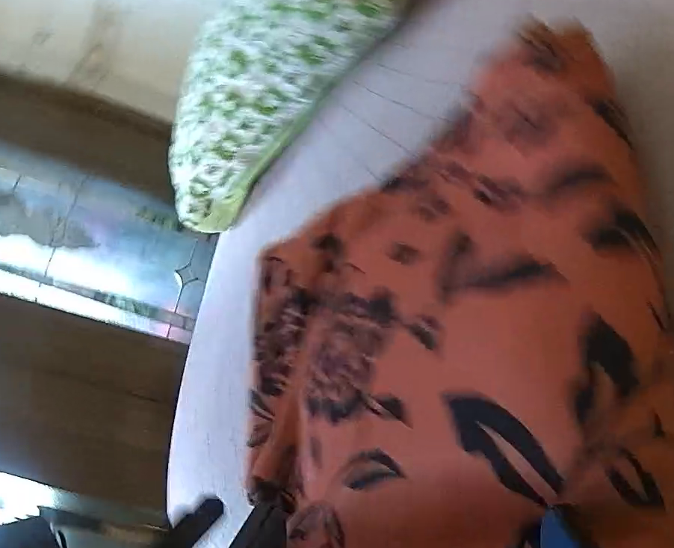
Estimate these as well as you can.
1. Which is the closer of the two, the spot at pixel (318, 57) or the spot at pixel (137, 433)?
spot at pixel (318, 57)
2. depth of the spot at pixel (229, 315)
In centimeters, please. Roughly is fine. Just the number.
59
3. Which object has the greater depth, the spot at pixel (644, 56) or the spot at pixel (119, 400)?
spot at pixel (119, 400)
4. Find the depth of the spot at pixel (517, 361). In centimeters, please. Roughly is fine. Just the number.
12
